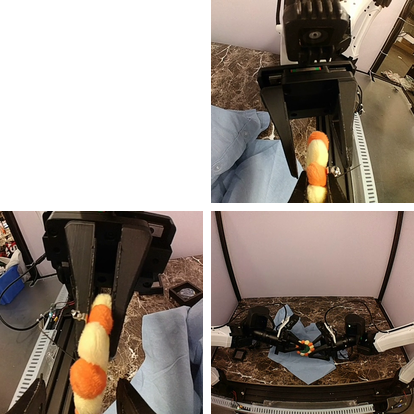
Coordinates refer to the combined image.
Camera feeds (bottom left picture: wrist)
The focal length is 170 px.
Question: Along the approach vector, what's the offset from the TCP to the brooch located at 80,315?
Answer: 1.0 centimetres more.

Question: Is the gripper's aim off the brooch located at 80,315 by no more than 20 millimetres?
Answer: no

